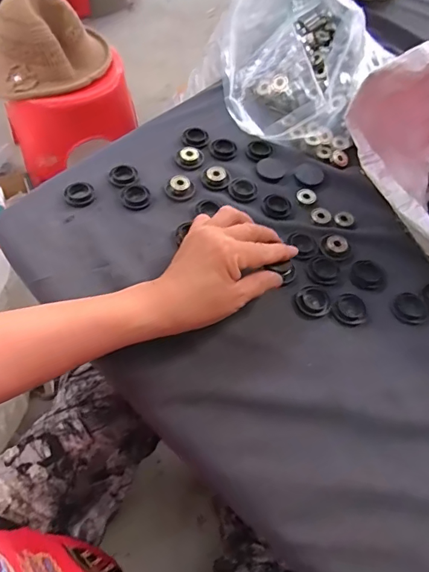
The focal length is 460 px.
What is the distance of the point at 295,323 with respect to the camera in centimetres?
43.3

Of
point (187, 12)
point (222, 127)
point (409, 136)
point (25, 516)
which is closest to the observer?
point (25, 516)

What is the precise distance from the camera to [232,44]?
0.528 m

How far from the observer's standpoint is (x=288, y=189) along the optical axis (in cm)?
52.4

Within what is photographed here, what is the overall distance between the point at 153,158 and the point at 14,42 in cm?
58.4

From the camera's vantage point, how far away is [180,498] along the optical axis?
2.613 ft

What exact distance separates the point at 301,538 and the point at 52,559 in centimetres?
19.8

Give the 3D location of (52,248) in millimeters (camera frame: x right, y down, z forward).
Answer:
(-163, -37, 453)

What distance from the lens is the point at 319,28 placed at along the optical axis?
62.6 centimetres

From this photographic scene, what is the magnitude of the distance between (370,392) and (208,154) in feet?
1.049

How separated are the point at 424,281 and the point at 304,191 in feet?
0.522

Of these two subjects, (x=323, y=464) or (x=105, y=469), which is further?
(x=105, y=469)

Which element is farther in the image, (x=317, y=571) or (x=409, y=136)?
(x=409, y=136)

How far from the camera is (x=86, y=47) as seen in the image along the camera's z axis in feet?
3.192

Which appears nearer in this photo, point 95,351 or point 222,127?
point 95,351

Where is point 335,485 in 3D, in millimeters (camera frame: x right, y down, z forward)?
(93, 153, 356)

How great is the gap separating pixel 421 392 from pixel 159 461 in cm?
55.7

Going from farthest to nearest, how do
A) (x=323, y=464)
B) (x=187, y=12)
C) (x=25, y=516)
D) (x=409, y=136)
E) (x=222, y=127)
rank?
(x=187, y=12)
(x=222, y=127)
(x=409, y=136)
(x=25, y=516)
(x=323, y=464)

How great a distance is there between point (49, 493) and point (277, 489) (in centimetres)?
21.9

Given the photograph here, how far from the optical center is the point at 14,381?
1.094 feet

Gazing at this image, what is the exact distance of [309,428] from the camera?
378 mm

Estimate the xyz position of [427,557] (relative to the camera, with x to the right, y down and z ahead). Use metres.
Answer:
(0.154, 0.197, 0.338)

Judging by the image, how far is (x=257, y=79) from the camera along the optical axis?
600mm
